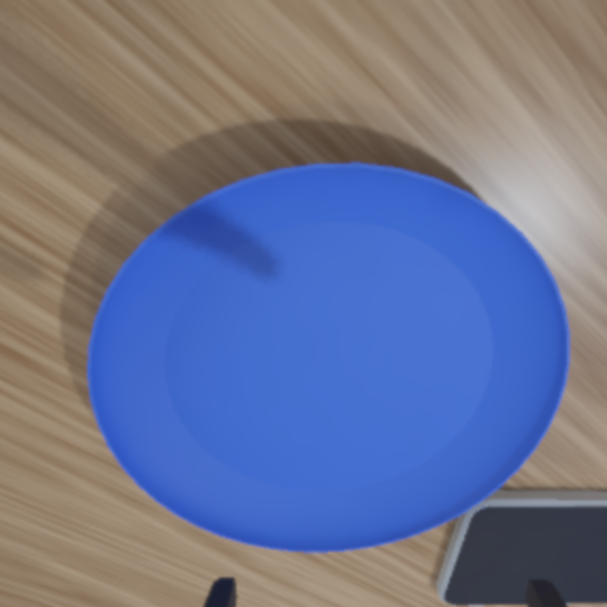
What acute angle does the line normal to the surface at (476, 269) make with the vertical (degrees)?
approximately 23 degrees

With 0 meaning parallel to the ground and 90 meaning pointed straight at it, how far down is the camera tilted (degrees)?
approximately 61 degrees

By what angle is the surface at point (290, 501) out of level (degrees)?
approximately 25 degrees

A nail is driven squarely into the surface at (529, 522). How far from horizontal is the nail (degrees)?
approximately 90 degrees

